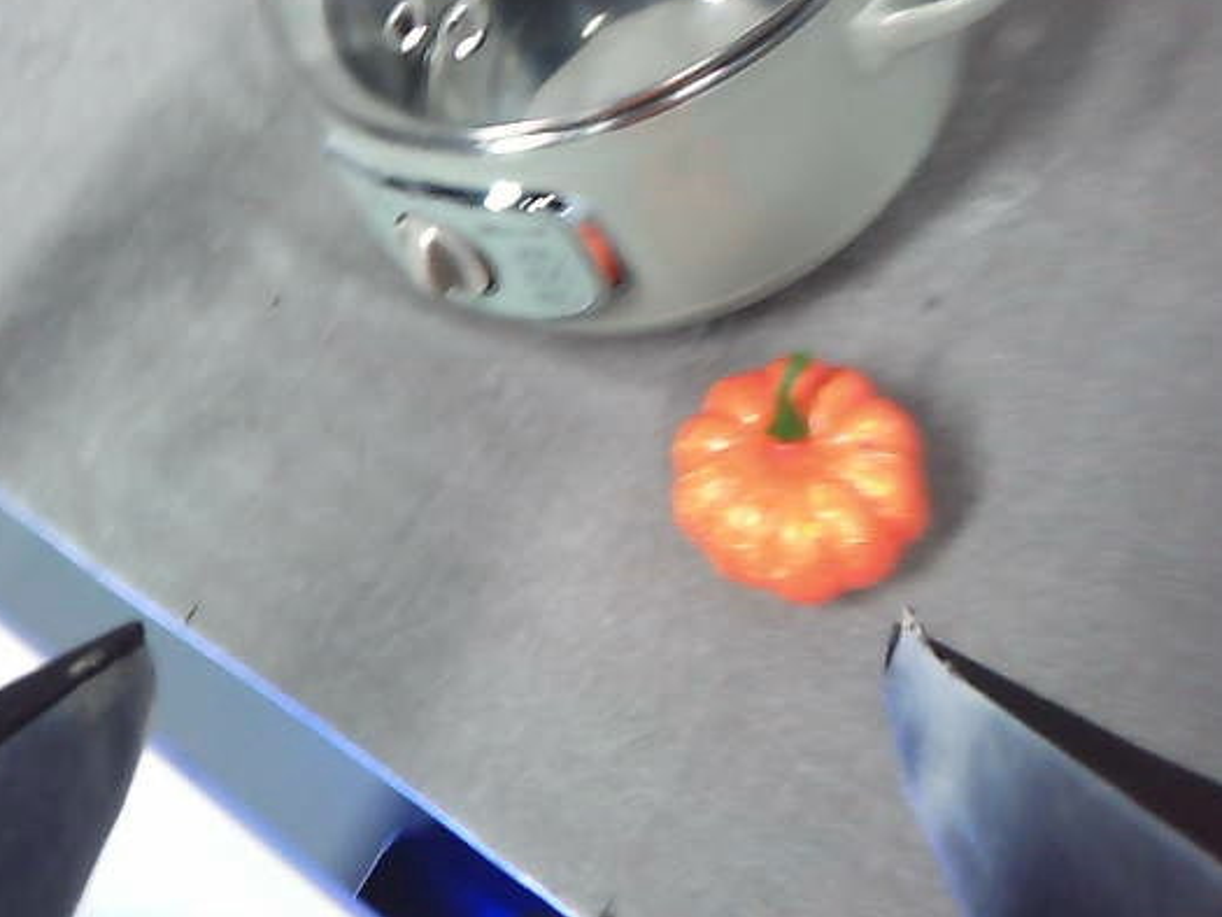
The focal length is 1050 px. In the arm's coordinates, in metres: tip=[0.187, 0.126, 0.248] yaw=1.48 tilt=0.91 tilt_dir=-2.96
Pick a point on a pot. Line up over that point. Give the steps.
Pot: at (615, 112)
Going straight down, the gripper lands at: (755, 869)
Offset right in the picture ≈ -0.005 m
Offset up in the picture ≈ 0.189 m
Picture right, in the arm's axes = (cos(yaw), sin(yaw)) = (cos(1.48), sin(1.48)) = (0.091, 0.996)
Picture up, in the arm's axes = (-sin(yaw), cos(yaw)) = (-0.996, 0.091)
Move = offset right · picture right + offset up · picture up = -0.005 · (0.091, 0.996) + 0.189 · (-0.996, 0.091) = (-0.189, 0.012) m
New position = tip + move = (0.187, 0.126) + (-0.189, 0.012) = (-0.002, 0.138) m
Distance to move = √((-0.189)² + 0.012²) = 0.189 m
Lined up to begin with (within 0.02 m)? 0.189 ≥ 0.02, so no
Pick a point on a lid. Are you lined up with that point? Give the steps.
Lid: at (487, 19)
Going straight down, the gripper lands at: (755, 869)
Offset right in the picture ≈ -0.083 m
Offset up in the picture ≈ 0.362 m
Picture right, in the arm's axes = (cos(yaw), sin(yaw)) = (cos(1.48), sin(1.48)) = (0.091, 0.996)
Picture up, in the arm's axes = (-sin(yaw), cos(yaw)) = (-0.996, 0.091)
Move = offset right · picture right + offset up · picture up = -0.083 · (0.091, 0.996) + 0.362 · (-0.996, 0.091) = (-0.368, -0.050) m
New position = tip + move = (0.187, 0.126) + (-0.368, -0.050) = (-0.181, 0.076) m
Distance to move = √((-0.368)² + (-0.050)²) = 0.371 m
Lined up (within 0.02 m)? 0.371 ≥ 0.02, so no
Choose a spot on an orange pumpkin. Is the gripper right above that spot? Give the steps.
Orange pumpkin: at (801, 496)
Going straight down, the gripper lands at: (755, 869)
Offset right in the picture ≈ 0.031 m
Offset up in the picture ≈ 0.102 m
Picture right, in the arm's axes = (cos(yaw), sin(yaw)) = (cos(1.48), sin(1.48)) = (0.091, 0.996)
Picture up, in the arm's axes = (-sin(yaw), cos(yaw)) = (-0.996, 0.091)
Move = offset right · picture right + offset up · picture up = 0.031 · (0.091, 0.996) + 0.102 · (-0.996, 0.091) = (-0.099, 0.040) m
New position = tip + move = (0.187, 0.126) + (-0.099, 0.040) = (0.088, 0.166) m
Distance to move = √((-0.099)² + 0.040²) = 0.107 m
Lined up (within 0.02 m)? 0.107 ≥ 0.02, so no
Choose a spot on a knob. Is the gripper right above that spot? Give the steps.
Knob: at (445, 266)
Going straight down, the gripper lands at: (755, 869)
Offset right in the picture ≈ -0.080 m
Offset up in the picture ≈ 0.191 m
Picture right, in the arm's axes = (cos(yaw), sin(yaw)) = (cos(1.48), sin(1.48)) = (0.091, 0.996)
Picture up, in the arm's axes = (-sin(yaw), cos(yaw)) = (-0.996, 0.091)
Move = offset right · picture right + offset up · picture up = -0.080 · (0.091, 0.996) + 0.191 · (-0.996, 0.091) = (-0.198, -0.062) m
New position = tip + move = (0.187, 0.126) + (-0.198, -0.062) = (-0.011, 0.064) m
Distance to move = √((-0.198)² + (-0.062)²) = 0.207 m
Lined up (within 0.02 m)? 0.207 ≥ 0.02, so no
